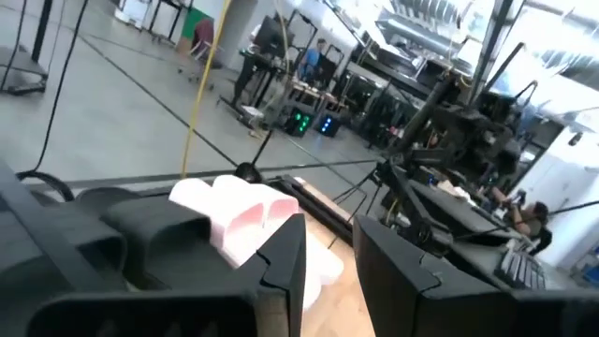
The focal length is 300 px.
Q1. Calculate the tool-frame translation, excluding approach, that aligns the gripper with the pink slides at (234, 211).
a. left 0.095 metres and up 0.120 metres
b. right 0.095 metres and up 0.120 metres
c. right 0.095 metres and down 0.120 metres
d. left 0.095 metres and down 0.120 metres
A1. d.

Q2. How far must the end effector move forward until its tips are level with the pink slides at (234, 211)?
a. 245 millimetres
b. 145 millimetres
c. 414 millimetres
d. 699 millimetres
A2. a.

